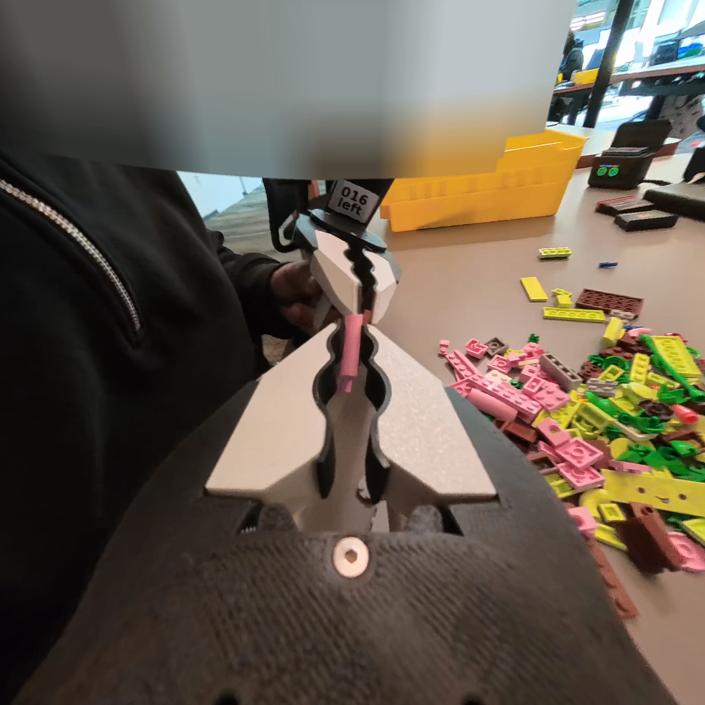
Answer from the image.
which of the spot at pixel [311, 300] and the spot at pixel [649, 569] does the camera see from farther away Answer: the spot at pixel [311, 300]
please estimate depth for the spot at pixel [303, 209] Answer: 117.3 cm
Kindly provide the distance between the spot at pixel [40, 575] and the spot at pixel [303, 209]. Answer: 123.7 cm
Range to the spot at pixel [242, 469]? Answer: 6.8 cm
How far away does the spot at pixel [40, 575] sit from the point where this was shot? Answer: 13.3 cm
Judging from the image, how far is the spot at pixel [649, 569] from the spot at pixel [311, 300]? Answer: 27.1 cm
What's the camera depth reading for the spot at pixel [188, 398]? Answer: 21.3 cm
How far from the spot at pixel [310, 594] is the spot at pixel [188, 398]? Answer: 20.2 cm
